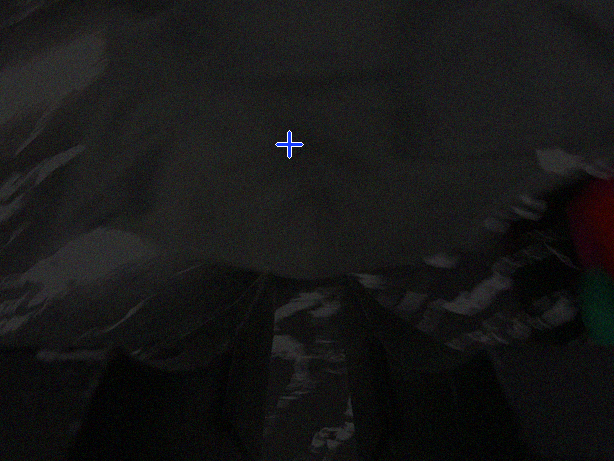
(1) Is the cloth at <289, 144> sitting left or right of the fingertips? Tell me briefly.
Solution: With the gripper as reference, the cloth at <289, 144> sits to the left.
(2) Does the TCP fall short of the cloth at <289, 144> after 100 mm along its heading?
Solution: Yes.
